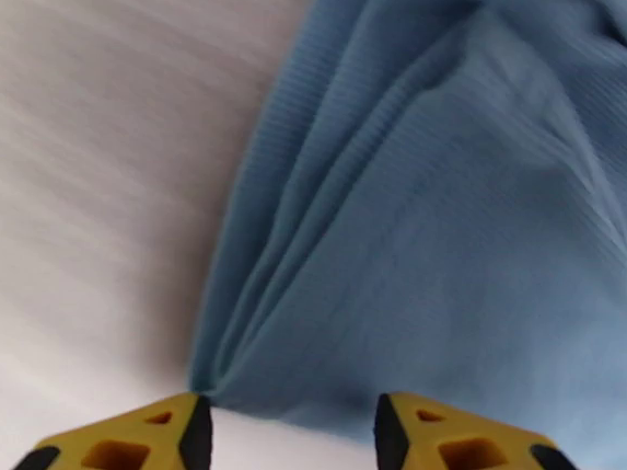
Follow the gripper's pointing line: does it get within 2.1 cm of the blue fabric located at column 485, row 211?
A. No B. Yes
A
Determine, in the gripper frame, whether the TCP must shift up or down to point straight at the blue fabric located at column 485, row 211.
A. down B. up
B
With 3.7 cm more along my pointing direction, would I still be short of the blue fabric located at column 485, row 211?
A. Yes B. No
B
